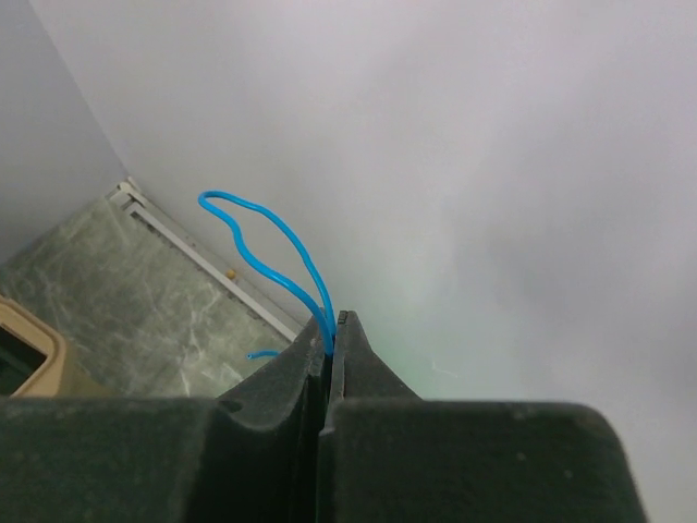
How far is the surface at (x=61, y=147) from me, looking through this camera?
Options: 1018 millimeters | 539 millimeters
Answer: 539 millimeters
What's the range from the camera to the surface at (x=599, y=229)?
Options: 133 millimeters | 193 millimeters
Answer: 193 millimeters
Which of the surface at (x=558, y=206) and the surface at (x=388, y=241) is at the greater distance from the camera?
Options: the surface at (x=558, y=206) | the surface at (x=388, y=241)
Answer: the surface at (x=388, y=241)
So how far away from us is the surface at (x=240, y=161) in this picture?
Options: 115 millimeters | 207 millimeters | 373 millimeters | 672 millimeters
Answer: 373 millimeters
